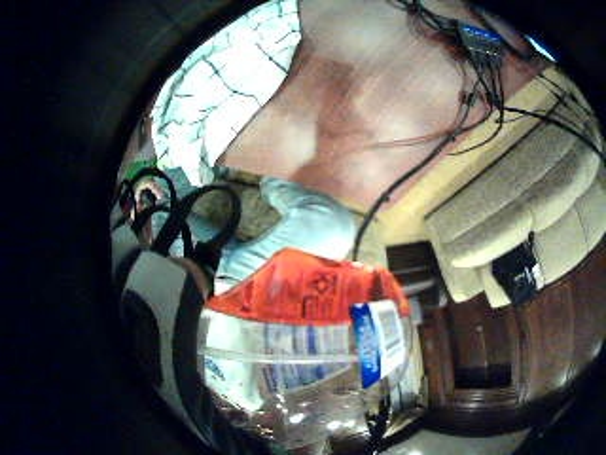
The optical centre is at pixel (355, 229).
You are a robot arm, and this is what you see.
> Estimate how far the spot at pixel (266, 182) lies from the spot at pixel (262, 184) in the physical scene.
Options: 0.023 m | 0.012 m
0.023 m
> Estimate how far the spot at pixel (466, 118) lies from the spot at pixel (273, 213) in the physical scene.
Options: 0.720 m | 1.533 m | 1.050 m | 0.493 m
0.493 m
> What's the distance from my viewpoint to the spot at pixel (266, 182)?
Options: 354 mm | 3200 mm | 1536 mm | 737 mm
354 mm
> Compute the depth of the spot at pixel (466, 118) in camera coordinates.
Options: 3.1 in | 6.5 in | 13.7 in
6.5 in
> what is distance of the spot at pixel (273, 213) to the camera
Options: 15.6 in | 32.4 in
15.6 in
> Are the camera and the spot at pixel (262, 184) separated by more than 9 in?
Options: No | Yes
Yes
